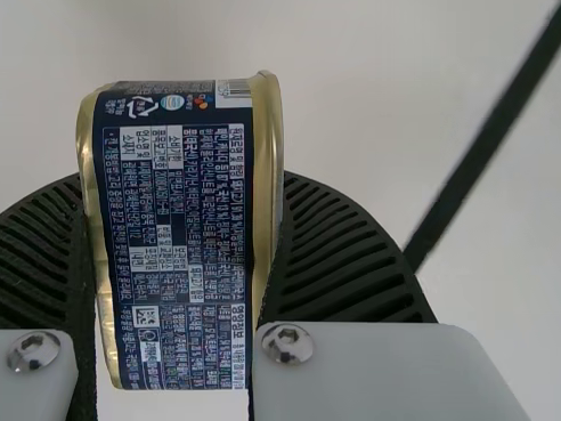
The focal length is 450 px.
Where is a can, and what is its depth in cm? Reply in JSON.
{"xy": [173, 154], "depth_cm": 9.9}
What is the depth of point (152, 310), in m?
0.11
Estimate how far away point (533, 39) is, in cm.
30.2
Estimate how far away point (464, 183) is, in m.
0.30
